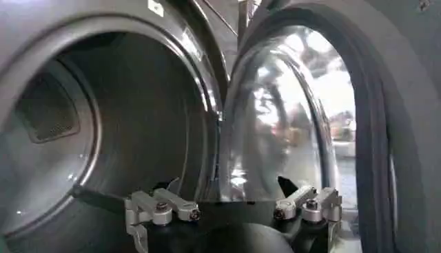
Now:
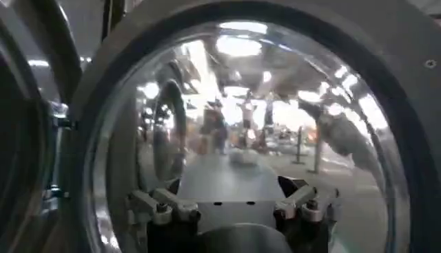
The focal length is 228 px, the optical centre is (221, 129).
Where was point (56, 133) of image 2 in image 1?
[219, 130]
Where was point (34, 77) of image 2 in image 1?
[209, 98]
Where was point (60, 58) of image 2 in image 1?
[220, 84]
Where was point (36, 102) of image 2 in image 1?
[210, 112]
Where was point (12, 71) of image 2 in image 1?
[201, 96]
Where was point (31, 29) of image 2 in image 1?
[208, 70]
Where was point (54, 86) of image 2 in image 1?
[217, 102]
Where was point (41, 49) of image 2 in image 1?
[212, 80]
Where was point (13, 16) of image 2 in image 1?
[202, 66]
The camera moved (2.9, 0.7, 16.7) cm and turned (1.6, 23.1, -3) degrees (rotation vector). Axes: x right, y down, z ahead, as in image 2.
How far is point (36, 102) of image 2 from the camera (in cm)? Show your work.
Same point in image 1: (210, 112)
Lens distortion: small
Corrected for the turn = (210, 112) rotated by (-1.6, -23.1, 3) degrees = (112, 114)
Parallax in x = 112 - 36 = 76 px
Pixels from centre = 112 - 221 = -109 px
Depth = (focal length * move right - pixels from centre * move ahead) / parallax = (228 * 2.9 - (-109) * 16.7) / 76 = (661.2 - (-1820.3)) / 76 = 2481.5 / 76 = 32.7 cm
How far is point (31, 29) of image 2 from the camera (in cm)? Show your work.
Same point in image 1: (208, 70)
Lens distortion: small
Corrected for the turn = (208, 70) rotated by (-1.6, -23.1, 3) degrees = (112, 67)
Parallax in x = 112 - 31 = 81 px
Pixels from centre = 112 - 221 = -109 px
Depth = (focal length * move right - pixels from centre * move ahead) / parallax = (228 * 2.9 - (-109) * 16.7) / 81 = (661.2 - (-1820.3)) / 81 = 2481.5 / 81 = 30.6 cm
